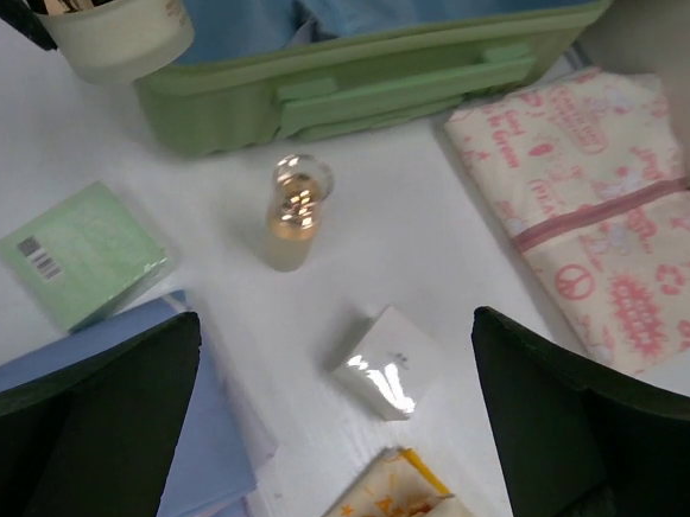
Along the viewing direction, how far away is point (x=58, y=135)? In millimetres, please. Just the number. 374
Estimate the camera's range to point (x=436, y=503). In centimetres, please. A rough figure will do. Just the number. 29
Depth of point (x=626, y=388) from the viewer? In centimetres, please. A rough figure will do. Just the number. 8
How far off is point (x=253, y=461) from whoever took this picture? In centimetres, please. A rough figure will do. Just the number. 31
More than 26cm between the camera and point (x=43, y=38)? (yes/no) no
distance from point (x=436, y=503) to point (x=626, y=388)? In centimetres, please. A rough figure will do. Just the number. 24
